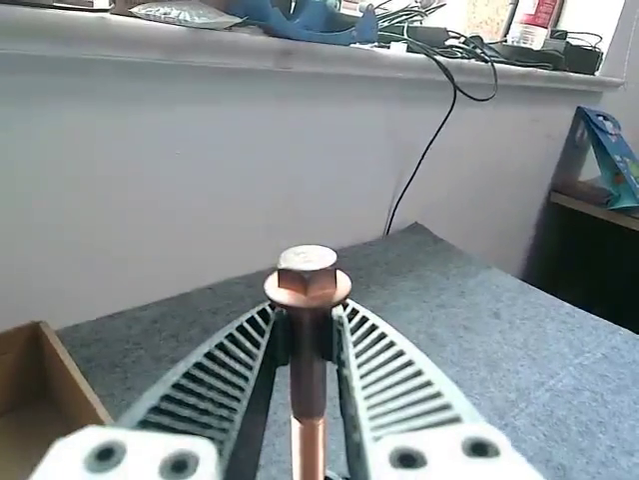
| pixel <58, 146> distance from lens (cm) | 33.7 |
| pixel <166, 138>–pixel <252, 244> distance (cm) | 14.3 |
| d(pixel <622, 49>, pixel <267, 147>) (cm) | 95.9 |
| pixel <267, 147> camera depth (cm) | 45.1 |
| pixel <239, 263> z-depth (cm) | 47.2 |
